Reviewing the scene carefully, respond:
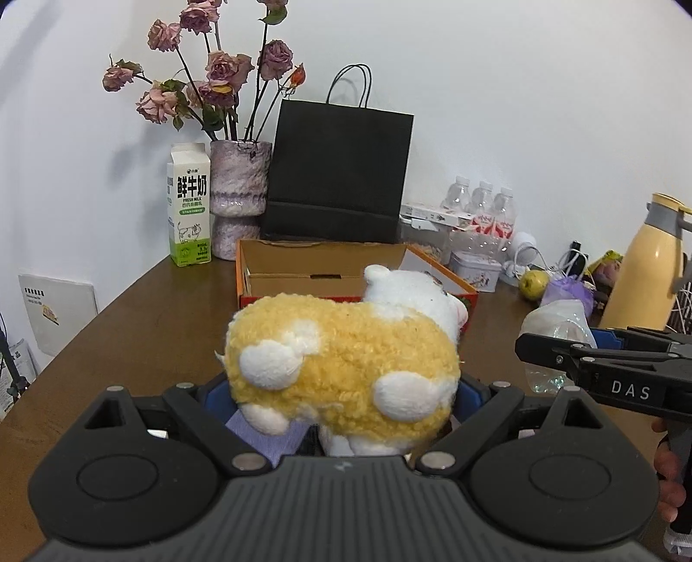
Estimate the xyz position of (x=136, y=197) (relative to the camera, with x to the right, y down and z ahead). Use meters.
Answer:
(-0.525, -0.227, 0.666)

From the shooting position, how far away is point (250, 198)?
0.580 m

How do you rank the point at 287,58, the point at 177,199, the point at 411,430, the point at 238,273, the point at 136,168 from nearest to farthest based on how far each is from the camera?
1. the point at 411,430
2. the point at 238,273
3. the point at 287,58
4. the point at 177,199
5. the point at 136,168

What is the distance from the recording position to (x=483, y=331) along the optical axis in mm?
484

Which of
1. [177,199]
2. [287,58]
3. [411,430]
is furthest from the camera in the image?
[177,199]

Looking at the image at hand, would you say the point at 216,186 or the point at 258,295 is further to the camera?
the point at 216,186

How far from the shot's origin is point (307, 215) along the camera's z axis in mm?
601

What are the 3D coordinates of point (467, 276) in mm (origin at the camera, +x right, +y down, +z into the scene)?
(253, -25, 634)

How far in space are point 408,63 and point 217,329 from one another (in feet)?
2.152

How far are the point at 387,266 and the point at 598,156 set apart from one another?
72.3cm

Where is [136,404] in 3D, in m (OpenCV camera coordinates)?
(-0.064, 0.036, 0.080)

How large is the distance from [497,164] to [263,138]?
54.9cm

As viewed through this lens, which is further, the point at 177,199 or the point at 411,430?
the point at 177,199

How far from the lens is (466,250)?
707 millimetres

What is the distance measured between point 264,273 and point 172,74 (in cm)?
53.9

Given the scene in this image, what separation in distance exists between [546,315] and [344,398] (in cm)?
16.4

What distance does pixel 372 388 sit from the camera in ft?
0.326

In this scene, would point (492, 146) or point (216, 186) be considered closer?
point (216, 186)

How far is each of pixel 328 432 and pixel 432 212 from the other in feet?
1.845

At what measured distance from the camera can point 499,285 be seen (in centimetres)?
70.0

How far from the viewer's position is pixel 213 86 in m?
0.412

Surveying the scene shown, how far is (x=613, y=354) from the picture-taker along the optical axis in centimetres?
12.4

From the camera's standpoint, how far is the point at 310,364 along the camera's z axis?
0.102 m
